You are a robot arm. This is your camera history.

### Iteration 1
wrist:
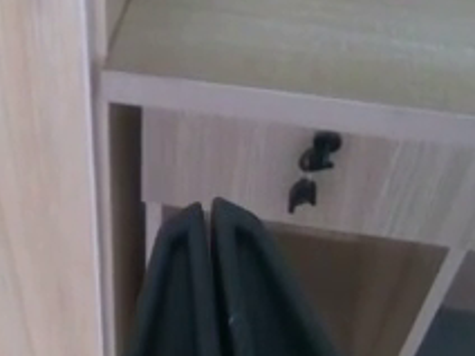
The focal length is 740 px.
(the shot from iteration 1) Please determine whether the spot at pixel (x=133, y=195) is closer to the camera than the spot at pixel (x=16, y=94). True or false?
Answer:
False.

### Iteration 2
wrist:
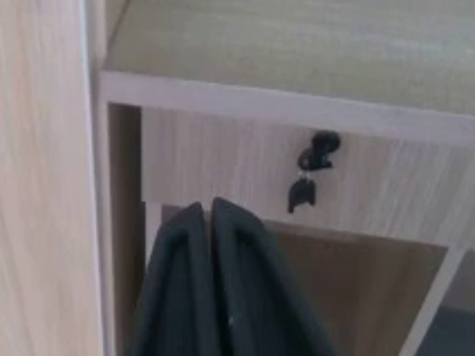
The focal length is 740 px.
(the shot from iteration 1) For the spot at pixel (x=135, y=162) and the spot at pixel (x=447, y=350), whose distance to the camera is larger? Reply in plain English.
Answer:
Of the two, the spot at pixel (x=135, y=162) and the spot at pixel (x=447, y=350), the farther is the spot at pixel (x=447, y=350).
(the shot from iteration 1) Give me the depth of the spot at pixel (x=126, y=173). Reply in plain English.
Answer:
The distance from the camera to the spot at pixel (x=126, y=173) comes out to 58.2 cm.
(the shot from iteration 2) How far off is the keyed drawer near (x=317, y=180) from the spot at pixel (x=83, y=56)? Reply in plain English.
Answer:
Measured in 3D, the distance from the spot at pixel (x=83, y=56) to the keyed drawer near (x=317, y=180) is 18.4 cm.
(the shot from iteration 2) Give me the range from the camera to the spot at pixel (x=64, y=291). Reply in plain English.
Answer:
The estimated depth of the spot at pixel (x=64, y=291) from the camera is 64.0 cm.
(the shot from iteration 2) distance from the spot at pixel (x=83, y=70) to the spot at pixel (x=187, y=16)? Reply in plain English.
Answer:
The 3D distance between the spot at pixel (x=83, y=70) and the spot at pixel (x=187, y=16) comes to 9.3 cm.
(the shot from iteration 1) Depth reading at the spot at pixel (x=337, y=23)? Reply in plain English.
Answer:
The spot at pixel (x=337, y=23) has a depth from the camera of 55.0 cm.
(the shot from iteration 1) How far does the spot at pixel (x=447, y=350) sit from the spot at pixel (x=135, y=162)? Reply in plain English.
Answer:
The spot at pixel (x=135, y=162) and the spot at pixel (x=447, y=350) are 65.9 cm apart.
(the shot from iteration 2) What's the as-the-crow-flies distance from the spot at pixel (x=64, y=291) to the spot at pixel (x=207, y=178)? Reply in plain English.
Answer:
The spot at pixel (x=64, y=291) and the spot at pixel (x=207, y=178) are 18.6 cm apart.
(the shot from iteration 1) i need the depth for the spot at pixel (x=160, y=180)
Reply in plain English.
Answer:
The camera is separated from the spot at pixel (x=160, y=180) by 55.8 cm.
